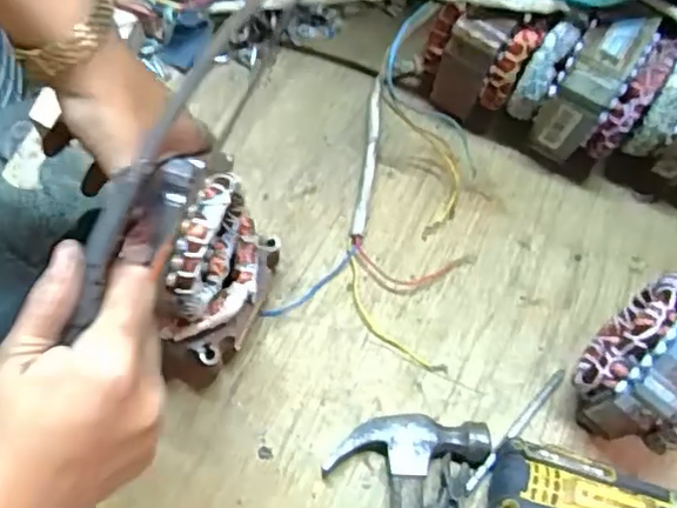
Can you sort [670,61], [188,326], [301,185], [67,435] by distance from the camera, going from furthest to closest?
1. [301,185]
2. [670,61]
3. [188,326]
4. [67,435]

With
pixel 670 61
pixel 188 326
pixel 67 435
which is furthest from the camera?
pixel 670 61

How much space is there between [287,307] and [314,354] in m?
0.040

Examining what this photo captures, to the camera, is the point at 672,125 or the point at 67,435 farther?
the point at 672,125

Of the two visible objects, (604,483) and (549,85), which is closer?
(604,483)

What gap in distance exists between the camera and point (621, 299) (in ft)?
1.812

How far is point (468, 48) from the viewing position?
52.2cm

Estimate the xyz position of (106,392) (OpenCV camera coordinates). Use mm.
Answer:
(-93, 56, 282)

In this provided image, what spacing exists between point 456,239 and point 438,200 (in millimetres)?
34

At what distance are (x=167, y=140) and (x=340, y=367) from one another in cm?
23.2

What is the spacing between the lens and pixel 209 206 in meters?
0.394

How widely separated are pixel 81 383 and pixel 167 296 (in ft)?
0.383

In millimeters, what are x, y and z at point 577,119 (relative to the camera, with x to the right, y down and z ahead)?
(171, -97, 528)

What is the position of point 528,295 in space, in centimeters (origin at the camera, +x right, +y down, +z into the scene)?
(14.0, 3.0, 54.9)

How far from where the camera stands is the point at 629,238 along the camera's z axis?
22.51 inches

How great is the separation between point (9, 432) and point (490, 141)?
17.45 inches

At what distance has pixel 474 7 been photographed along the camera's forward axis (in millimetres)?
519

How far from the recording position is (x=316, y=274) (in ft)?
1.785

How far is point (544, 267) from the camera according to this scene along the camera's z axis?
0.559m

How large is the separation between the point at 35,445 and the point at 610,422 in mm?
351

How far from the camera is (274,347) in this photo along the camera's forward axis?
52.7cm

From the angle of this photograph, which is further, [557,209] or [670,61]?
[557,209]

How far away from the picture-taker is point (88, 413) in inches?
11.02
